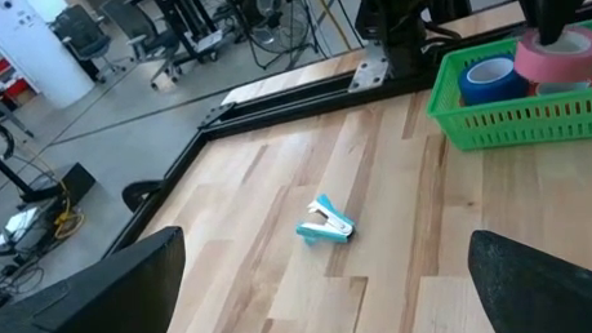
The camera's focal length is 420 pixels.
- gap fingertips the blue roll near (490, 84): 35 centimetres.
- the pink tape roll near (560, 62) fingertip range: 33 centimetres.
